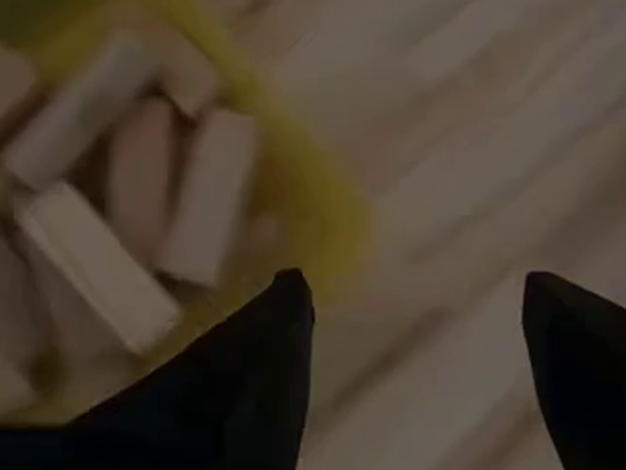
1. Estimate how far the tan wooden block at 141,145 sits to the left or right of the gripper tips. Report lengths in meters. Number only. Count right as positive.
-0.109
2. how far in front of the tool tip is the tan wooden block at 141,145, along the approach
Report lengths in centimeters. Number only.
16.1
